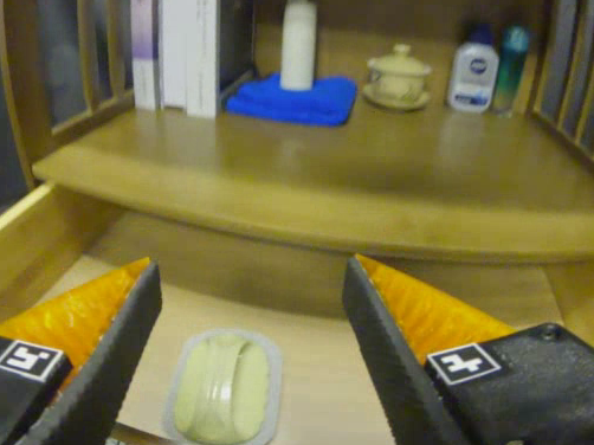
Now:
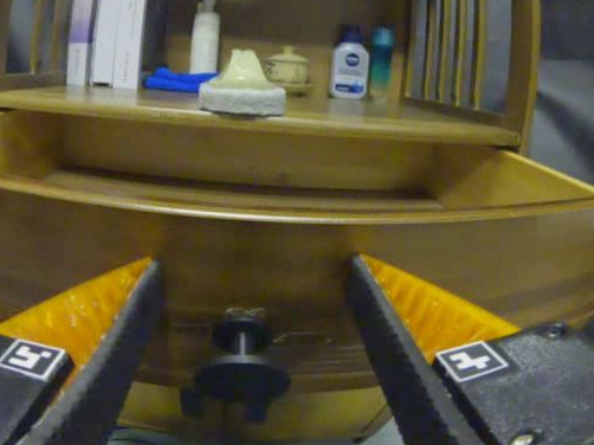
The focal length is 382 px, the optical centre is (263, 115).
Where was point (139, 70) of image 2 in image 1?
[216, 91]
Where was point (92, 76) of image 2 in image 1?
[164, 99]
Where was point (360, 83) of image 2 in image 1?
[484, 94]
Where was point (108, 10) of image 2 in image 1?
[172, 19]
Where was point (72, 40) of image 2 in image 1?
[136, 56]
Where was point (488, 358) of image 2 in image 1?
on the gripper
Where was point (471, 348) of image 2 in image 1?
on the gripper
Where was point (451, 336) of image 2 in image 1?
on the gripper
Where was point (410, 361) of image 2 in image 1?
on the gripper
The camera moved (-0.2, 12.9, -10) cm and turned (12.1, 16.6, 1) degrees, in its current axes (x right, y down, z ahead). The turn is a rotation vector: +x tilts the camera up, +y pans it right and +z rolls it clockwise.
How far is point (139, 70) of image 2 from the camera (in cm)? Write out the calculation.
Same point in image 1: (216, 91)
Lens distortion: too large to triangulate
Estimated depth ≈ 48.3 cm
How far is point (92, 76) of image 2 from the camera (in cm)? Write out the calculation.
Same point in image 1: (164, 99)
Lens distortion: too large to triangulate
Estimated depth ≈ 48.5 cm
